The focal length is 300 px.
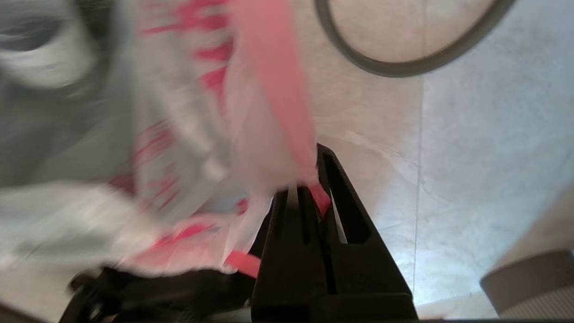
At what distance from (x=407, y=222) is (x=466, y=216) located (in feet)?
0.474

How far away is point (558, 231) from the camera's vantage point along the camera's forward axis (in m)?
0.784

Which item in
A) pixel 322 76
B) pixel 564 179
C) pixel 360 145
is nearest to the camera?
pixel 322 76

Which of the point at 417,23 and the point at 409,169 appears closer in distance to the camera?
the point at 417,23

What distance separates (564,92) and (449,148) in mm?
194

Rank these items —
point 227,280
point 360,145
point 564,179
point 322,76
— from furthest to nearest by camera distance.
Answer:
1. point 564,179
2. point 360,145
3. point 322,76
4. point 227,280

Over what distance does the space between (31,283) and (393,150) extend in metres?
0.817

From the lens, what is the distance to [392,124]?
1.641 ft

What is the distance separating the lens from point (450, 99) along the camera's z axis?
0.480m

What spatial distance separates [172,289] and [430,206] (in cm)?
55.2

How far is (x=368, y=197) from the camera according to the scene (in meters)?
0.612

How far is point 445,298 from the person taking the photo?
0.991 meters

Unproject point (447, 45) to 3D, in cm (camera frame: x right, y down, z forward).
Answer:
(22.4, -16.1, 41.6)

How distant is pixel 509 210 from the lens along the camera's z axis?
0.698m

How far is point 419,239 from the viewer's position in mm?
736

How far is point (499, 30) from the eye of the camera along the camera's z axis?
1.350ft

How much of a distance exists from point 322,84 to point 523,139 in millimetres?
419

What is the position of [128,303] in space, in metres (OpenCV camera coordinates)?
(-0.186, 0.167, 0.345)

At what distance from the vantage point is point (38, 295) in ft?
2.246

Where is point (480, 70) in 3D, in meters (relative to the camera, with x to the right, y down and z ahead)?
(0.291, -0.137, 0.449)

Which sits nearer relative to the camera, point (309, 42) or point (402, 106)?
point (309, 42)

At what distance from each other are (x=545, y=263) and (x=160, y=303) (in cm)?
102.3

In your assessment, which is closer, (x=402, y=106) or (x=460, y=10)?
(x=460, y=10)
